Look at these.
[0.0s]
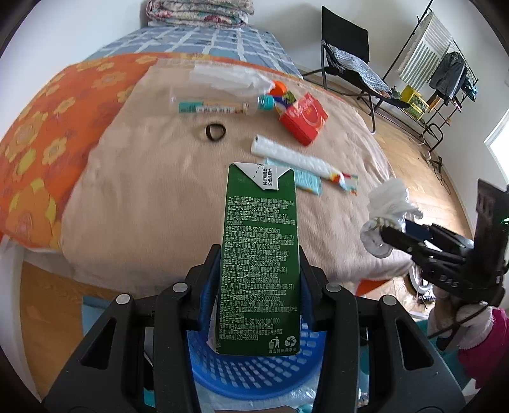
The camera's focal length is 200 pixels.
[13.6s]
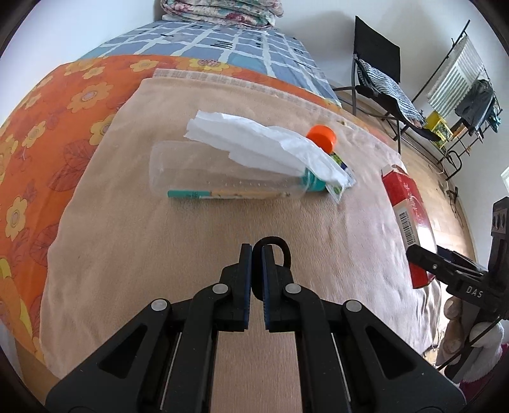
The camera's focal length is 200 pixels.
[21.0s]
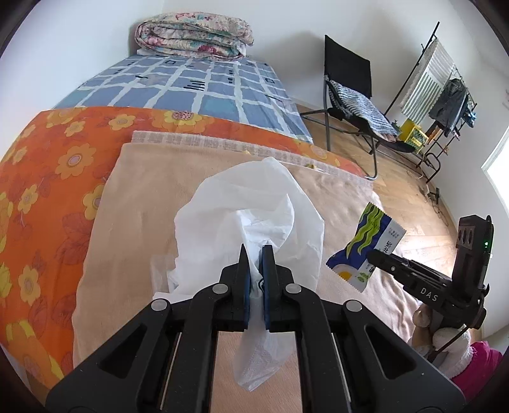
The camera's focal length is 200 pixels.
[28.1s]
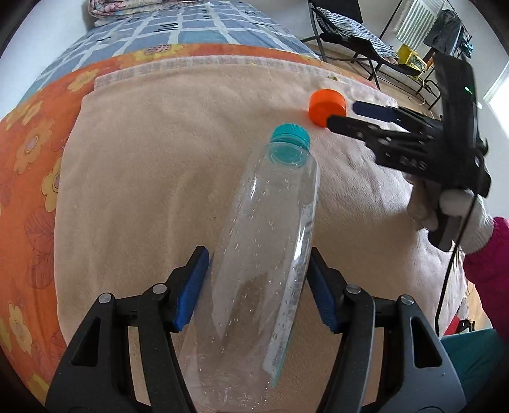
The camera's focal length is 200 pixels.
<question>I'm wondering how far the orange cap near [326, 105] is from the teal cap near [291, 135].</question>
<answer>0.092 m</answer>
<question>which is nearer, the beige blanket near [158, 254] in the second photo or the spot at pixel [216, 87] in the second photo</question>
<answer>the beige blanket near [158, 254] in the second photo</answer>
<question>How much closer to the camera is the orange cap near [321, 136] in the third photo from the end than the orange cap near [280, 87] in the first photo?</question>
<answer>0.112 m</answer>
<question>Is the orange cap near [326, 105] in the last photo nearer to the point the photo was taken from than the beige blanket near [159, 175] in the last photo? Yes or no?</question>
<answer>no</answer>
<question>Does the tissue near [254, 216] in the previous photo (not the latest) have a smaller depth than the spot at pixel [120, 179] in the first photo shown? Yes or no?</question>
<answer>yes</answer>
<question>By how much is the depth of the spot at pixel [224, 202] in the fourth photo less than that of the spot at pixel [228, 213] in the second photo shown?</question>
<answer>0.048 m</answer>
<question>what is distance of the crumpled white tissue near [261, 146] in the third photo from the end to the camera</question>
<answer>0.144 m</answer>
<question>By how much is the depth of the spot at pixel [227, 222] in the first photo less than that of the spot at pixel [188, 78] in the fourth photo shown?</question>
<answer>0.106 m</answer>
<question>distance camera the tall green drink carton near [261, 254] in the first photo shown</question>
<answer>0.093 m</answer>
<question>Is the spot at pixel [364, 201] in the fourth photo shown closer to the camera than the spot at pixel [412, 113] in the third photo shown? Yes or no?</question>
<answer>yes</answer>
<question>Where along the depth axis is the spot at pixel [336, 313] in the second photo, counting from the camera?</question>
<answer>0.065 m</answer>
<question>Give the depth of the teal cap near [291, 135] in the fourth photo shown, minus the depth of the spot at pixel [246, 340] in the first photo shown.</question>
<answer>0.066 m</answer>
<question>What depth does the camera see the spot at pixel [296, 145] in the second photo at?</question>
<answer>0.132 m</answer>
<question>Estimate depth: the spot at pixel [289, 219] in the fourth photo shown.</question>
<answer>0.099 m</answer>
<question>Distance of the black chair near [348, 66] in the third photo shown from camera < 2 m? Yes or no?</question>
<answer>yes</answer>
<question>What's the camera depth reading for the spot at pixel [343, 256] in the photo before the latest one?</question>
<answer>0.219 m</answer>
